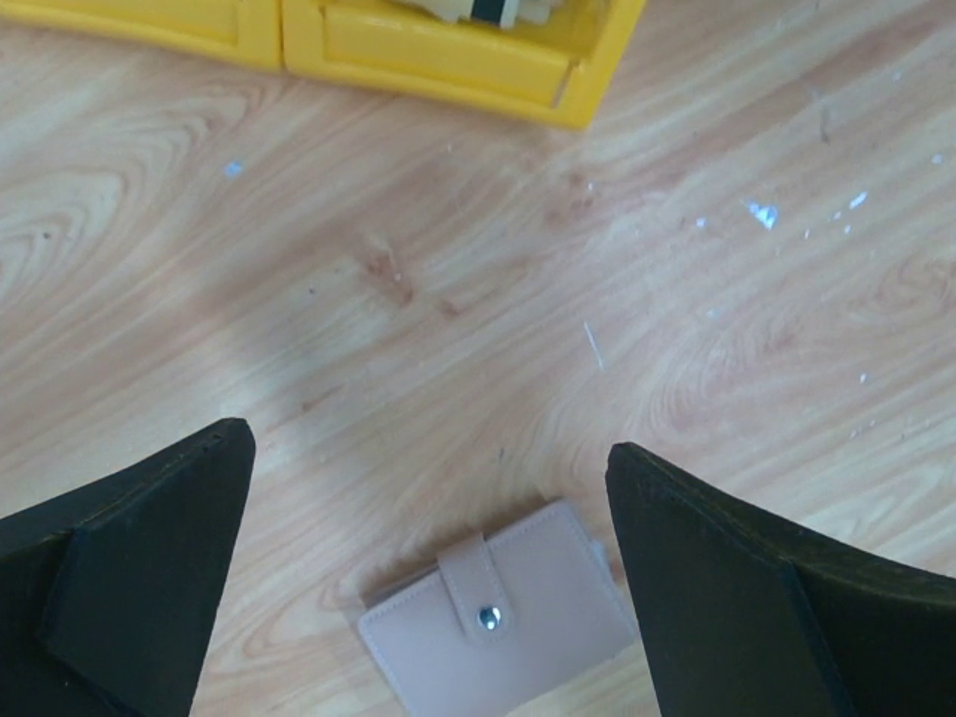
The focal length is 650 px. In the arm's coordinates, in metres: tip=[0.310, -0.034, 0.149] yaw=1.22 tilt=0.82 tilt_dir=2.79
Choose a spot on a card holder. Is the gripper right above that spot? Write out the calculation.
Card holder: pixel (508, 620)
Where the gripper would land: (424, 390)
Gap right in the picture ≈ 0.037 m
Gap up in the picture ≈ -0.094 m
Picture right, in the arm's axes = (cos(yaw), sin(yaw)) = (cos(1.22), sin(1.22)) = (0.344, 0.939)
Picture up, in the arm's axes = (-sin(yaw), cos(yaw)) = (-0.939, 0.344)
Move = gap right × picture right + gap up × picture up = 0.037 × (0.344, 0.939) + (-0.094) × (-0.939, 0.344) = (0.101, 0.002) m
Target = tip + move = (0.310, -0.034) + (0.101, 0.002) = (0.411, -0.032) m
Distance to move = √(0.101² + 0.002²) = 0.101 m
Lined up (within 0.02 m)? 0.101 ≥ 0.02, so no
